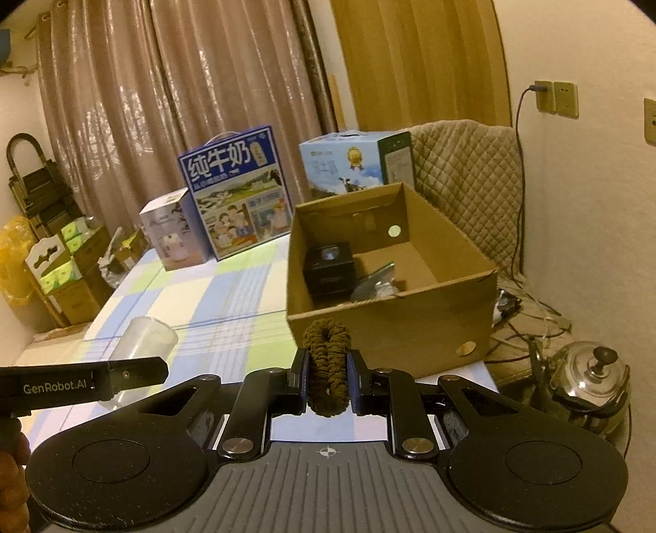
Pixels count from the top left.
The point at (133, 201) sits 161 cm from the camera.
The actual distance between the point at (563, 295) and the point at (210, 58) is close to 188 cm.
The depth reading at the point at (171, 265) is 75 cm.
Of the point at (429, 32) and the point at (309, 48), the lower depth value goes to the point at (429, 32).
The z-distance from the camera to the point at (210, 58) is 123 cm.
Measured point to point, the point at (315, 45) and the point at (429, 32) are 85 cm apart.
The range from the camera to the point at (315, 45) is 120 cm.
